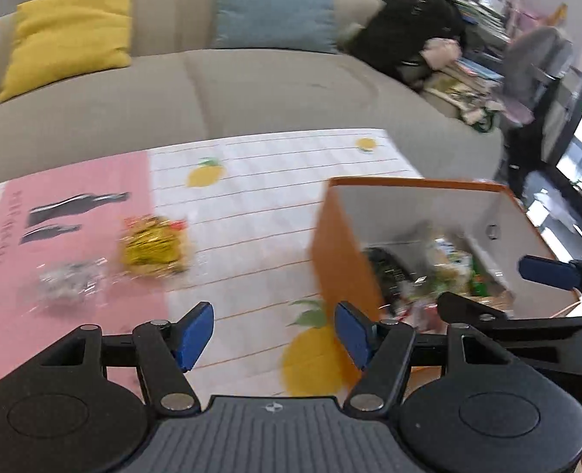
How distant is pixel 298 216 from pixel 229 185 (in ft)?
0.386

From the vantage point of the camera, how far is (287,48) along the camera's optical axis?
99.3 centimetres

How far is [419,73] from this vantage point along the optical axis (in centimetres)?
94.7

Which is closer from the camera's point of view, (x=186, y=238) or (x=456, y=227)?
(x=186, y=238)

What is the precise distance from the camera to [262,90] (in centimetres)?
72.5

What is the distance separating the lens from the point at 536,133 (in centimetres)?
97.0

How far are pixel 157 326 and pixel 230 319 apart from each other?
243 millimetres

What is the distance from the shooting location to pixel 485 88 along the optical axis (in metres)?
0.883

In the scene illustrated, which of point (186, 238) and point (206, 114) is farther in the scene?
point (206, 114)

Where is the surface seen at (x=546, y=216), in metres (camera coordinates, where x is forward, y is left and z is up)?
(1.523, -1.583, 0.118)

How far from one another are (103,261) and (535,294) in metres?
0.575

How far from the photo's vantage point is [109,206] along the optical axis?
1.357ft

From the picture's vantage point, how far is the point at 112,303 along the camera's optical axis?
12.47 inches

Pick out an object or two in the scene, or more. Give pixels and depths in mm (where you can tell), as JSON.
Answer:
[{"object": "clear plastic packet", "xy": [64, 285]}, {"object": "yellow foil-like packet", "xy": [155, 247], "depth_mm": 342}, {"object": "smooth printed table cover", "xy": [254, 210], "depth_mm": 449}]

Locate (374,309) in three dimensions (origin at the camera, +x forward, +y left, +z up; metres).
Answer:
(0.234, -0.064, -0.055)

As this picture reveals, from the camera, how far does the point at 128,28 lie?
766 millimetres

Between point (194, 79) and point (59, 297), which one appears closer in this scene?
point (59, 297)

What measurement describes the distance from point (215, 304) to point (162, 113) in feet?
1.546
